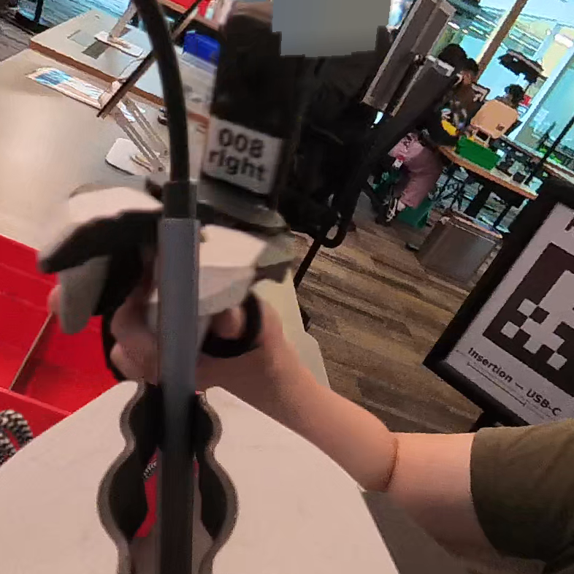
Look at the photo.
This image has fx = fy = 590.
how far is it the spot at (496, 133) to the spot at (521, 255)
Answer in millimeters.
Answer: Around 4928 mm.
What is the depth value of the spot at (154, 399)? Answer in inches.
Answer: Around 4.8 in.
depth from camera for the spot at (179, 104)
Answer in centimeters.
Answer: Around 11.9 cm.
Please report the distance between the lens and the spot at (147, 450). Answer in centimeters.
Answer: Around 11.8 cm.
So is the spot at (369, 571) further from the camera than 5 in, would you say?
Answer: No.
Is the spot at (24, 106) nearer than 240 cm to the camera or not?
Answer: Yes.
